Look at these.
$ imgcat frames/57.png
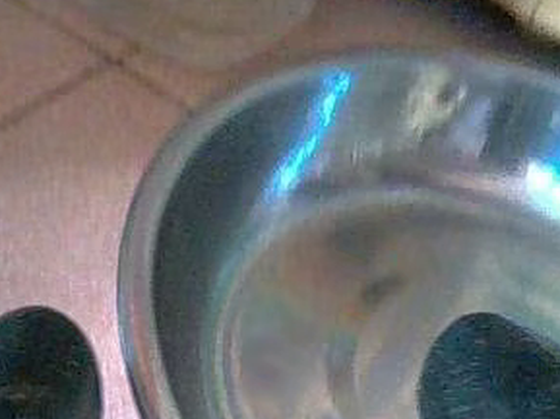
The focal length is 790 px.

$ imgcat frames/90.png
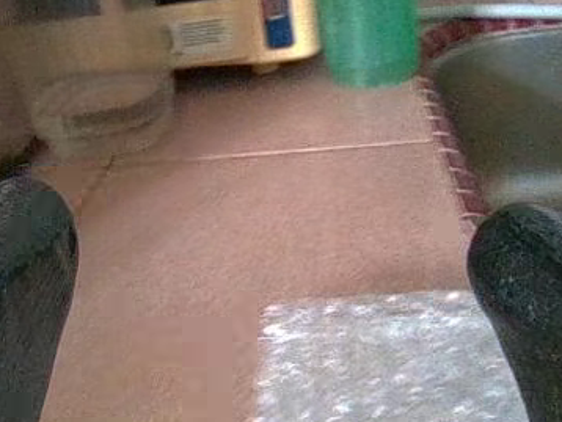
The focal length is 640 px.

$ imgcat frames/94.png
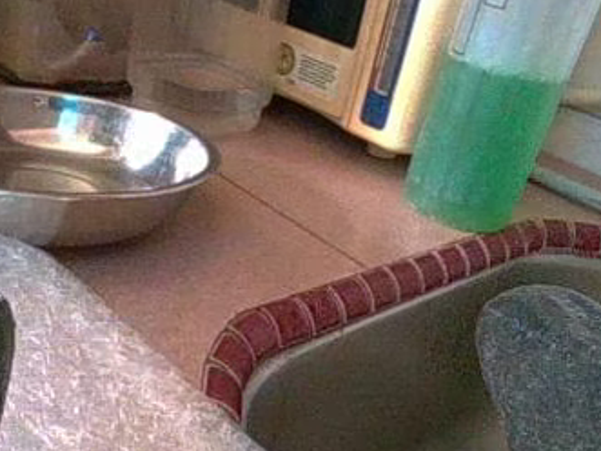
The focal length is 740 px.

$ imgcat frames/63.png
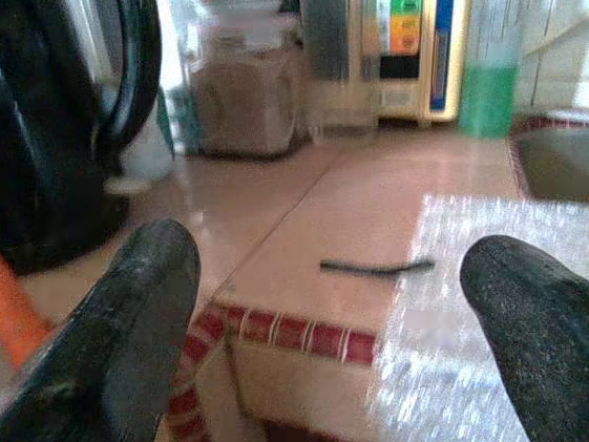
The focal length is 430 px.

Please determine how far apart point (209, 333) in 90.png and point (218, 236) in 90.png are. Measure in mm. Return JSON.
{"result_mm": 61}
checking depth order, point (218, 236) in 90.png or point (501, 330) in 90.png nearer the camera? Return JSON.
{"result": "point (501, 330) in 90.png"}
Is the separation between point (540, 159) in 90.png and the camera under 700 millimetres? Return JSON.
{"result": true}
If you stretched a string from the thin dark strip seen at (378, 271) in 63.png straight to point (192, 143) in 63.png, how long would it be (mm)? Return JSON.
{"result_mm": 314}
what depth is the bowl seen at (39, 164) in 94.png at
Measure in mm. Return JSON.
{"result_mm": 351}
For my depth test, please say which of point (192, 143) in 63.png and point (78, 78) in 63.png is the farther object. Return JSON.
{"result": "point (192, 143) in 63.png"}
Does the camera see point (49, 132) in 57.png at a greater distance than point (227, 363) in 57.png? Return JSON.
{"result": true}
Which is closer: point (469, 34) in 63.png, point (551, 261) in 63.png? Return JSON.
{"result": "point (551, 261) in 63.png"}
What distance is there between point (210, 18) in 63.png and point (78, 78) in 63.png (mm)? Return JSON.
{"result_mm": 180}
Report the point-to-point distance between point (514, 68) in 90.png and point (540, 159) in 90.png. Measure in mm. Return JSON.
{"result_mm": 80}
